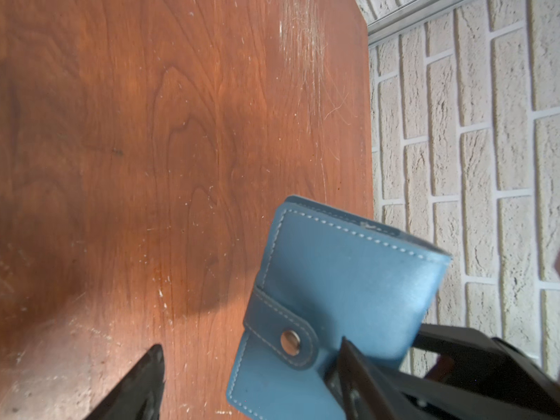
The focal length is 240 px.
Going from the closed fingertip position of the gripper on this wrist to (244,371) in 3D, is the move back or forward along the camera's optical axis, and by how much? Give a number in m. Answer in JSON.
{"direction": "forward", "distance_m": 0.022}

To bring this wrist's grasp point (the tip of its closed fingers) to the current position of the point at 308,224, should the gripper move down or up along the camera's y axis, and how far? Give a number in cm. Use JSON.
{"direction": "up", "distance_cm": 4.8}

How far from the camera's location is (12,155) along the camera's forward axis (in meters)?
0.086

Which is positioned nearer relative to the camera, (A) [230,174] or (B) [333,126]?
(A) [230,174]

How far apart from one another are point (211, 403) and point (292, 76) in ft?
0.999

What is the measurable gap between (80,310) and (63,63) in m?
0.110

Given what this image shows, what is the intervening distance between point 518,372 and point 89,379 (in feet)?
0.656

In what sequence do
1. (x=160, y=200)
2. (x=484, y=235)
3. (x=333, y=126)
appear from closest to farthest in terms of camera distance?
(x=160, y=200) → (x=333, y=126) → (x=484, y=235)

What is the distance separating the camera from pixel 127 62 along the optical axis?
0.416 ft

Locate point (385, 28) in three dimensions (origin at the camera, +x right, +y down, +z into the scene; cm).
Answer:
(22.3, -36.8, 56.2)

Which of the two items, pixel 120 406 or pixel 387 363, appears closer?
pixel 120 406

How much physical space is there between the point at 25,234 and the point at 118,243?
0.037 meters

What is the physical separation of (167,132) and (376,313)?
0.480 feet

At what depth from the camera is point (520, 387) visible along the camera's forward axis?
0.376ft

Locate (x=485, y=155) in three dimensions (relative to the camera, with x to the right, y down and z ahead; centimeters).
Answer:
(37.2, -9.2, 48.8)

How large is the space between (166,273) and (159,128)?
8.4 cm

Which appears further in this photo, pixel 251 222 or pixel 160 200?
pixel 251 222

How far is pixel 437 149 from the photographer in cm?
52.6

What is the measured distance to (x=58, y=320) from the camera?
0.308 feet

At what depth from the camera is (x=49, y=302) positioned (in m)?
0.092

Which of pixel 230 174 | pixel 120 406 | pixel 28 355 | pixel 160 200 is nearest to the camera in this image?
pixel 120 406

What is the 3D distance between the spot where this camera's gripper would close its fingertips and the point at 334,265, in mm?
47

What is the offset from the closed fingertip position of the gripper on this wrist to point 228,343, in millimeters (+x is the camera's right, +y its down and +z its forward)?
(-29, 44, 87)

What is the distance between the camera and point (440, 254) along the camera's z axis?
0.094 m

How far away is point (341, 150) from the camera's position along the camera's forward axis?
40.0 cm

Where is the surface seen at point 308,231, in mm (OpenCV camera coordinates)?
(11, 8, 100)

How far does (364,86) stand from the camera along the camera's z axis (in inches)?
20.39
